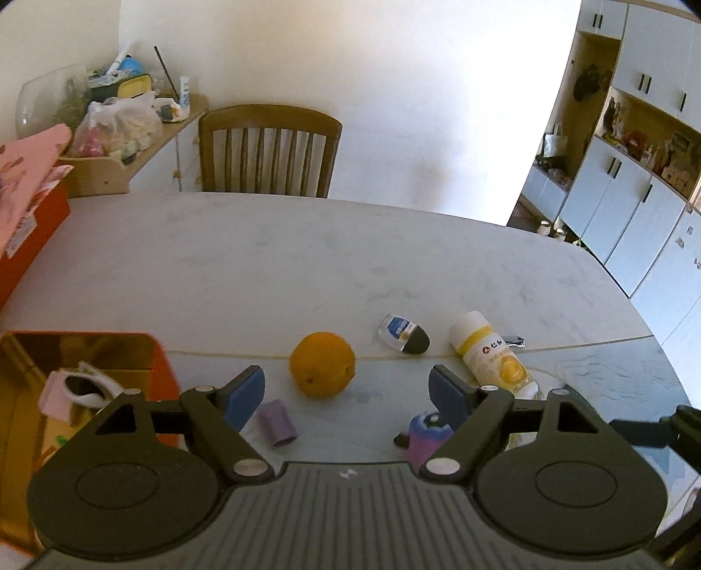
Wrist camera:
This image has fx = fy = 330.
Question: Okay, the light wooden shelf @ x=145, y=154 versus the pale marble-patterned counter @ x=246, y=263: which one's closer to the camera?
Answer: The pale marble-patterned counter

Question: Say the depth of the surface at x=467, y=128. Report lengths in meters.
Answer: About 1.050m

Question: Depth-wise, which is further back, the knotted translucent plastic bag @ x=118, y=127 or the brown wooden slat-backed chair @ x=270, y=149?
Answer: The brown wooden slat-backed chair

